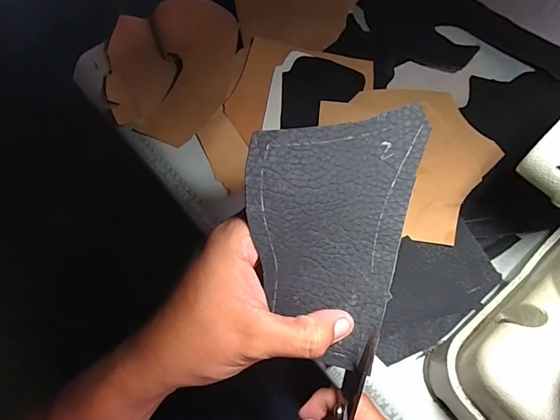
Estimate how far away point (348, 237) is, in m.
0.226
